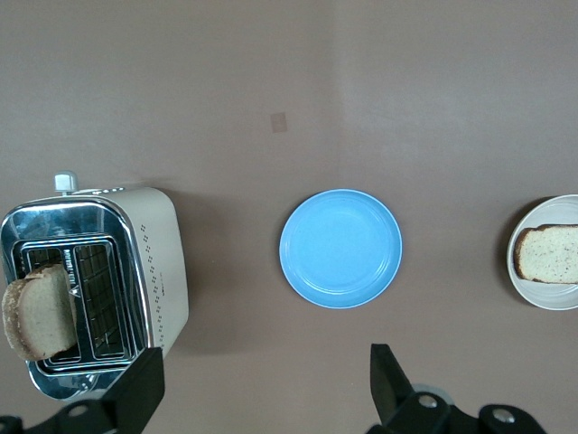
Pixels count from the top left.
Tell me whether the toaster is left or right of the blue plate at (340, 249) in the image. Left
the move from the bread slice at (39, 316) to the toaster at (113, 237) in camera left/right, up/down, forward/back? 76 millimetres right, 86 millimetres up, 11 millimetres forward
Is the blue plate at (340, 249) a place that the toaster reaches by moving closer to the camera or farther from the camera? Farther
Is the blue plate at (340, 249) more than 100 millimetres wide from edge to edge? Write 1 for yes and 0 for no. 1
